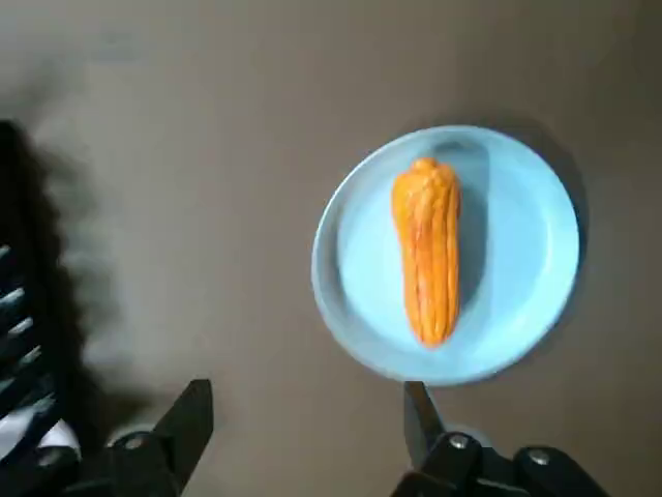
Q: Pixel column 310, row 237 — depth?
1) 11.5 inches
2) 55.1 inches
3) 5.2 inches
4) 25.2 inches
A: 1
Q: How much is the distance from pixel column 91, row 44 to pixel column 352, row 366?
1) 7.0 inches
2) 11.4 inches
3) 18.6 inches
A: 2
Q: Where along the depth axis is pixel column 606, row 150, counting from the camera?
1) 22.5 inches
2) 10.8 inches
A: 2
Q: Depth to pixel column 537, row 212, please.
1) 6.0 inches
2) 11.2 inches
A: 2
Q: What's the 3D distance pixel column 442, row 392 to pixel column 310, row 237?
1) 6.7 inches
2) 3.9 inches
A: 1
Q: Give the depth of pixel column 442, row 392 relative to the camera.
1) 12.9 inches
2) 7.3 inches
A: 1
